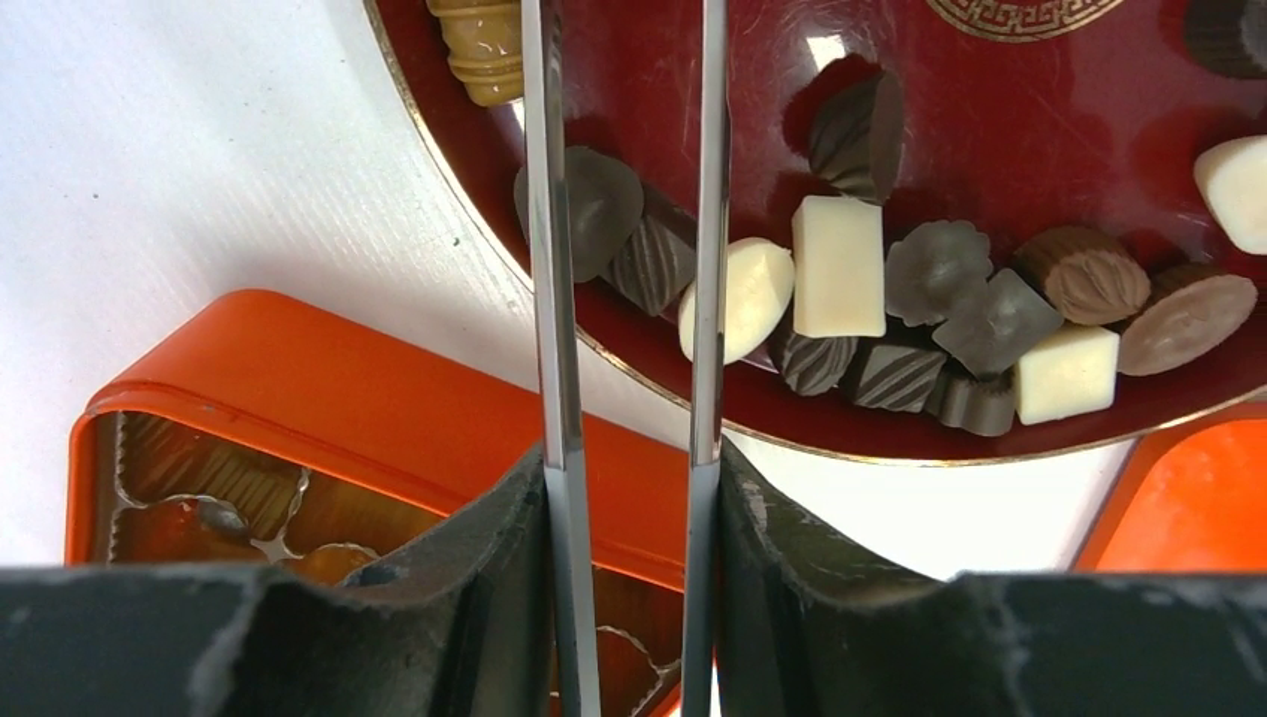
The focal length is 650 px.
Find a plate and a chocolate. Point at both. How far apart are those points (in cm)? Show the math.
Plate: at (1067, 112), depth ~ 16.3 cm
Chocolate: at (1075, 262), depth ~ 17.2 cm
Difference in the image plane ~ 3.8 cm
Depth difference = 17.2 - 16.3 = 0.9 cm
Straight-line distance = sqrt(difference in the image plane**2 + depth difference**2) = sqrt(3.8**2 + 0.9**2) = 3.9 cm
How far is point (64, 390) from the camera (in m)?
0.215
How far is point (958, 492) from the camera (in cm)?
23.9
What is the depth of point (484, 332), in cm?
20.3
